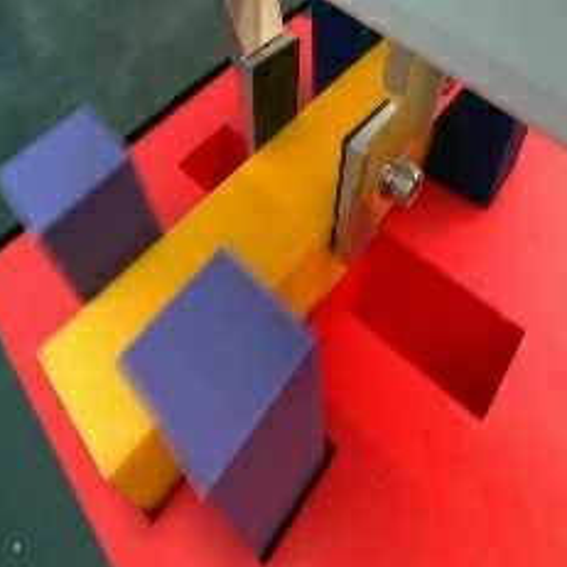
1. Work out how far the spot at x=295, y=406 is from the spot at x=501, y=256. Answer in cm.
11.2
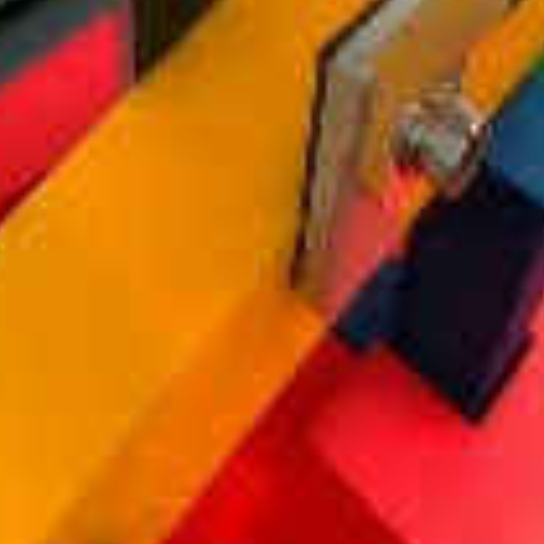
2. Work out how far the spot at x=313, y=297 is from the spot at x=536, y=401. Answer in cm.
11.1
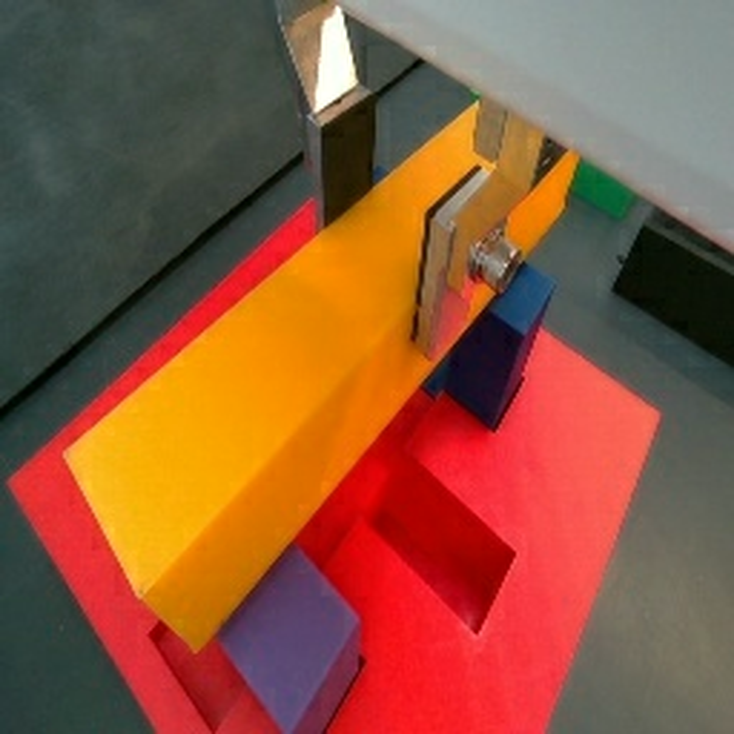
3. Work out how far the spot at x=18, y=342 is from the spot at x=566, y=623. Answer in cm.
33.9
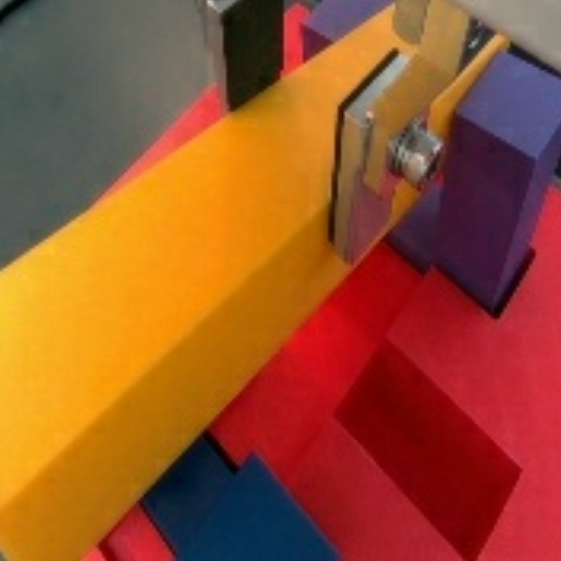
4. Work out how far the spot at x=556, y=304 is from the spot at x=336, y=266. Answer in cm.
11.6
